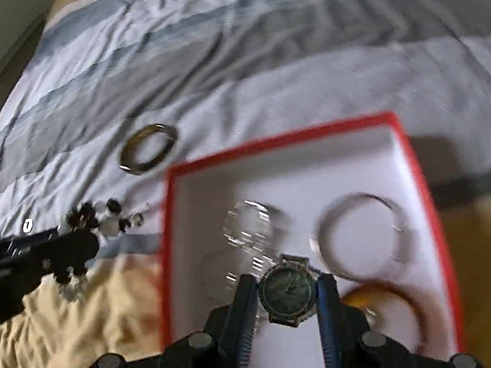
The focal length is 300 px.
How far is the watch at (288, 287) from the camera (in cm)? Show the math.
Actual span ≈ 2.8 cm
Edge pixels: (282, 324), (294, 256)
Span in pixels = √((294 - 282)² + (324 - 256)²) = 69 px
Depth = focal length × actual span / span in pixels = 300 × 2.8 / 69 = 12.2 cm
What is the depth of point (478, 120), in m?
0.238
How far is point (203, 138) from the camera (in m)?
0.318
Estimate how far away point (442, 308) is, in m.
0.184
